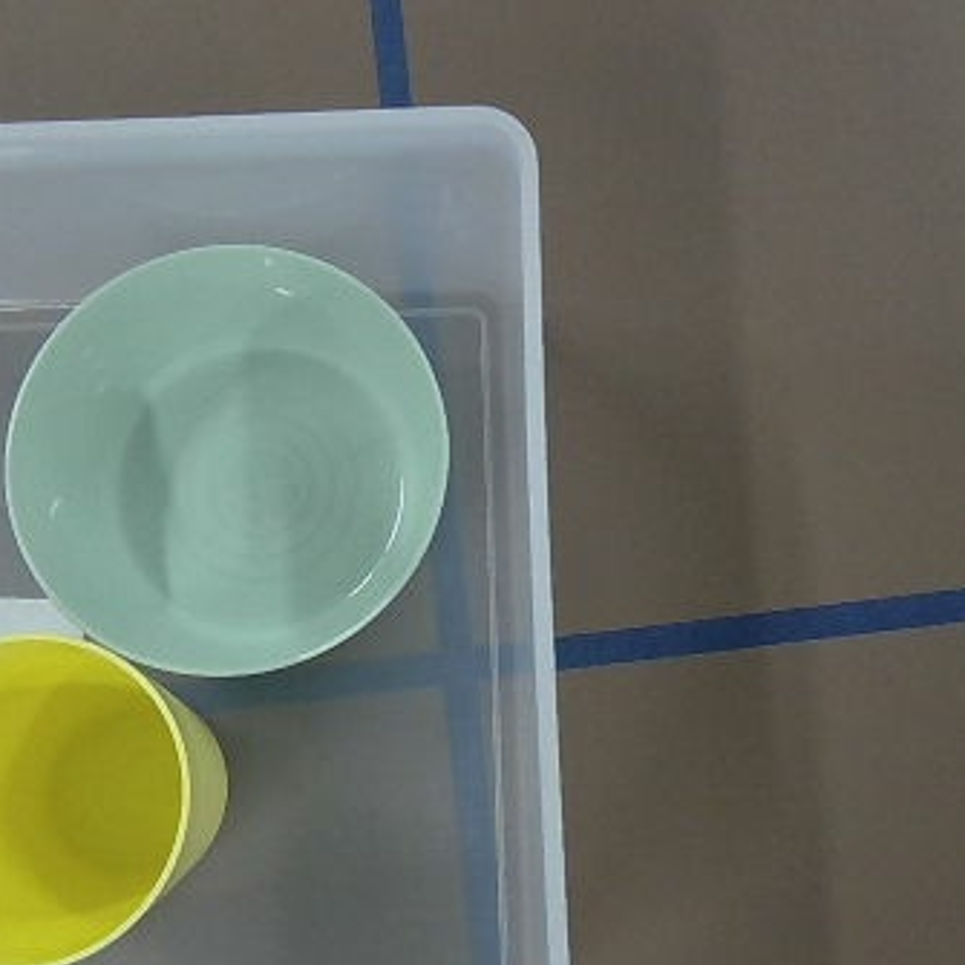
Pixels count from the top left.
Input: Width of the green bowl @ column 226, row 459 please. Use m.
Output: 0.123 meters
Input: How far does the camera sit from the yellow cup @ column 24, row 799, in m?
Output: 0.373 meters
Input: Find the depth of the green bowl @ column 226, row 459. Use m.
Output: 0.407 meters
